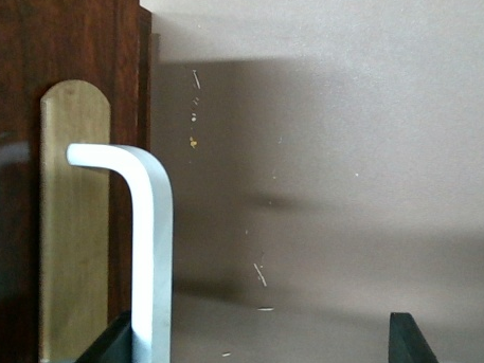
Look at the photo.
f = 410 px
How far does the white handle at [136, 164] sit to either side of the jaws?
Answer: 4.4 centimeters left
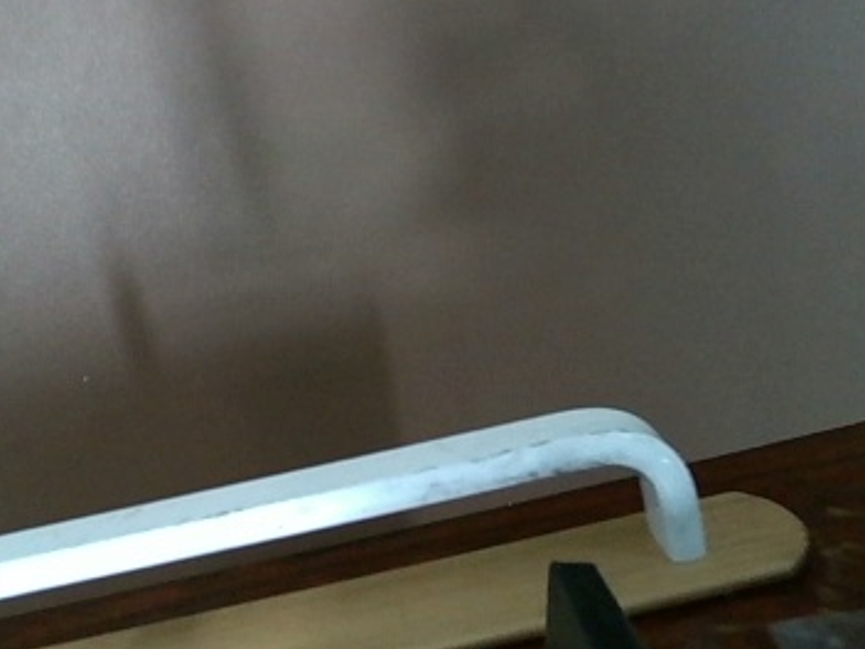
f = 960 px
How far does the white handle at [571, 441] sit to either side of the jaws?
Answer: 5.5 centimeters right
